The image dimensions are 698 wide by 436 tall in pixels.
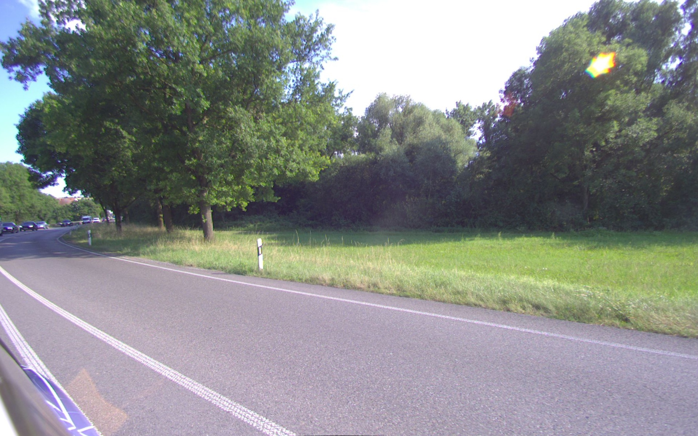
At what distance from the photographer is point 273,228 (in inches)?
1631

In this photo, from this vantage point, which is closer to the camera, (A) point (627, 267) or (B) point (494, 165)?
(A) point (627, 267)

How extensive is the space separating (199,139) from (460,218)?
2324cm

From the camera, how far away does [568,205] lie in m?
31.3

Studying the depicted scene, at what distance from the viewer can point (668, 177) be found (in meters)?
25.7

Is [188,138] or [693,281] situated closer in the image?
[693,281]

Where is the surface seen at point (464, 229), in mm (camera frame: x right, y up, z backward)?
(10205, -1006, -30572)

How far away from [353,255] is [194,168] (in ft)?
31.5

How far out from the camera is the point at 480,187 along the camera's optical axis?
3161 centimetres

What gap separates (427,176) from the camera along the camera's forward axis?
3330 cm

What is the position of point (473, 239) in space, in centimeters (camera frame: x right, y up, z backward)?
(872, -146, -2435)

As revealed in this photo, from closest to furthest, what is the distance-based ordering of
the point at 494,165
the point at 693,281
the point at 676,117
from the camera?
1. the point at 693,281
2. the point at 676,117
3. the point at 494,165

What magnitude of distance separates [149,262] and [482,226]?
25.5m

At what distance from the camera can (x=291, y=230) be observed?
39989 millimetres

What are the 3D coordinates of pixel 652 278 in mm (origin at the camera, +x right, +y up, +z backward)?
(8932, -1721, -10484)

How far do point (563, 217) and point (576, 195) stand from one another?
247 cm

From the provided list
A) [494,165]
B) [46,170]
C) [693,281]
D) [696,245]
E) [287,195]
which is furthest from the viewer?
[287,195]

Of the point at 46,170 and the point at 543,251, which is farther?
the point at 46,170

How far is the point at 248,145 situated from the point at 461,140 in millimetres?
50627

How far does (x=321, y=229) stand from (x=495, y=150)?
59.1 feet

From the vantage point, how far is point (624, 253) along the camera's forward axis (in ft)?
53.2

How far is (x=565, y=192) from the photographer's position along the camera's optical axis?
105ft

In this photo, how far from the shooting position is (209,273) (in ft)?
34.0
